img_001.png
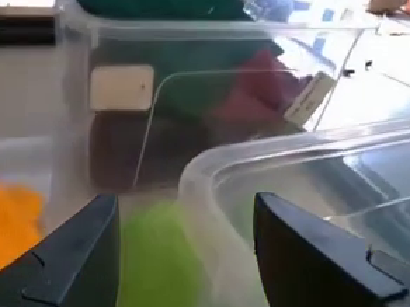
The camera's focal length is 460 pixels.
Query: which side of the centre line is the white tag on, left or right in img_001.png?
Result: left
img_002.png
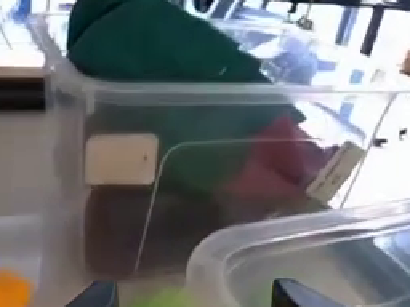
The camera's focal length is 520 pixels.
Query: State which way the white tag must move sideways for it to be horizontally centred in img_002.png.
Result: right
